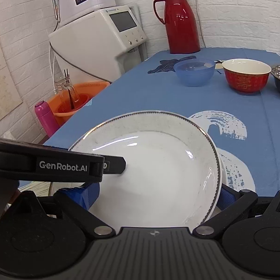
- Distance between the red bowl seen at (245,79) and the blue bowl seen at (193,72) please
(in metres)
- 0.112 m
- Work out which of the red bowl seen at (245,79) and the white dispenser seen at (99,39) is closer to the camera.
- The red bowl
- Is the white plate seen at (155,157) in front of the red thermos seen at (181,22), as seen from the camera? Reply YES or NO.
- YES
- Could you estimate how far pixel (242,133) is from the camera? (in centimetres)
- 22.3 cm
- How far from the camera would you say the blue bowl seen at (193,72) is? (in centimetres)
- 33.8 cm
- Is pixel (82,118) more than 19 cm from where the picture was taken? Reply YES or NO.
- YES
